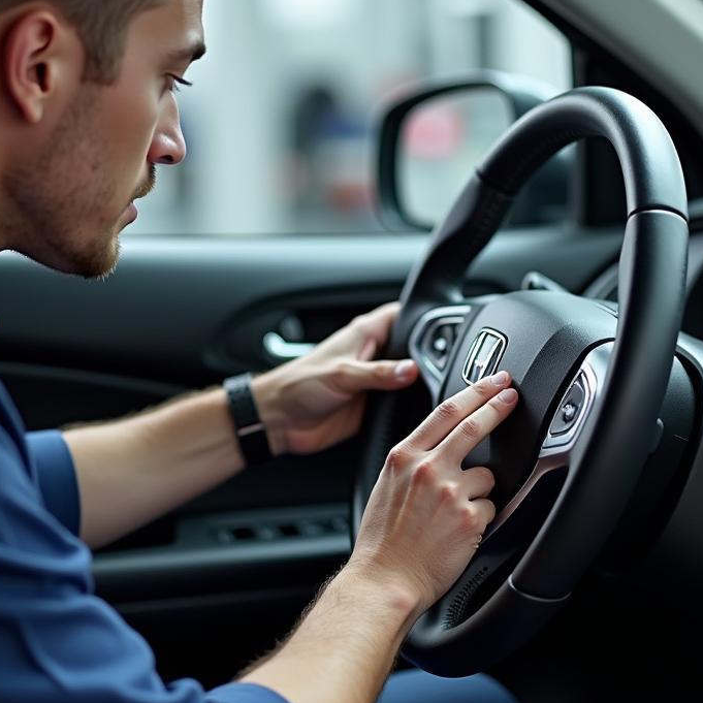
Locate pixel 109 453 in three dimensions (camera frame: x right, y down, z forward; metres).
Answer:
(-0.26, 0.11, 1.49)

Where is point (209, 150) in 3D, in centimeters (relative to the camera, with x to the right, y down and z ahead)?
(-57, -81, 550)

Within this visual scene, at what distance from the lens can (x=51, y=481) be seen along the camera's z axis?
4.72 feet

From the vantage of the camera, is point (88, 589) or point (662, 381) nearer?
point (88, 589)

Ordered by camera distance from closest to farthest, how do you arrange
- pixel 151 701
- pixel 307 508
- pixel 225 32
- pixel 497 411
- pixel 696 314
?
pixel 151 701 < pixel 497 411 < pixel 696 314 < pixel 307 508 < pixel 225 32

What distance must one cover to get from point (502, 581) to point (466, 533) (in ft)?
0.20

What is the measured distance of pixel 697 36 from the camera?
1.59 metres

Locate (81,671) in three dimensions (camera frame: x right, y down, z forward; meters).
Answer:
(-0.15, 0.18, 0.76)

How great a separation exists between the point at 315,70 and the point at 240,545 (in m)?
4.17

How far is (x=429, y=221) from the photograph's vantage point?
7.19 ft

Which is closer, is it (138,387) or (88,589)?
(88,589)

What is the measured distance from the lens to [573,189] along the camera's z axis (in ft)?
6.48

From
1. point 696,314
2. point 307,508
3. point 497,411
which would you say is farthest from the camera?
point 307,508

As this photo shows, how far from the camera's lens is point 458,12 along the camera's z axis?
577 centimetres

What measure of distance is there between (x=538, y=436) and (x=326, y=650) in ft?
0.83

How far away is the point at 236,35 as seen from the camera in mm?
5243

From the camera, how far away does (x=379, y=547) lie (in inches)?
41.0

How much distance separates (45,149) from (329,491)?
1043 millimetres

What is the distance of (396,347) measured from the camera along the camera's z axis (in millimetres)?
1485

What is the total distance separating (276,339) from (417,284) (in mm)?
510

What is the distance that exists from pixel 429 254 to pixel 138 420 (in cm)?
37

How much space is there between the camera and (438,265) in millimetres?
1488
